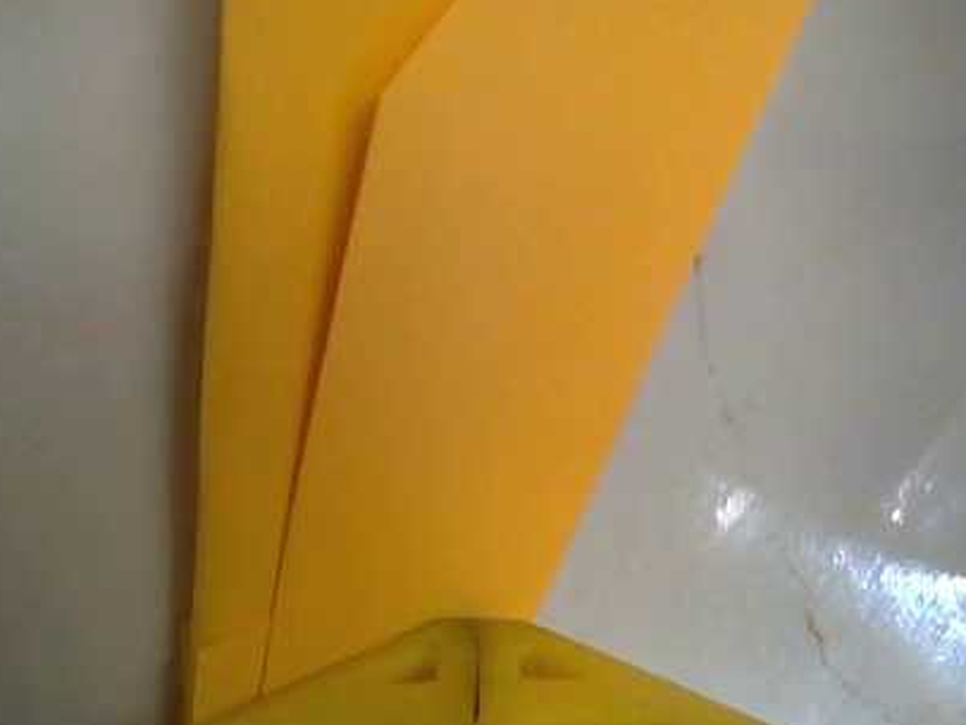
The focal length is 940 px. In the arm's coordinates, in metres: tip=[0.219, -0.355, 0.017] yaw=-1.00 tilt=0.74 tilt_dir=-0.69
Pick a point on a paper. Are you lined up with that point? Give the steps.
Paper: at (485, 227)
Spot straight below the gripper: (462, 660)
Offset right in the picture ~ -0.002 m
Offset up in the picture ~ 0.045 m
Picture right, in the arm's axes = (cos(yaw), sin(yaw)) = (cos(-1.00), sin(-1.00)) = (0.540, -0.841)
Picture up, in the arm's axes = (-sin(yaw), cos(yaw)) = (0.841, 0.540)
Move = offset right * picture right + offset up * picture up = -0.002 * (0.540, -0.841) + 0.045 * (0.841, 0.540) = (0.037, 0.026) m
New position = tip + move = (0.219, -0.355) + (0.037, 0.026) = (0.256, -0.329) m
Distance to move = sqrt(0.037**2 + 0.026**2) = 0.045 m
Lined up (within 0.02 m)? 0.045 >= 0.02, so no
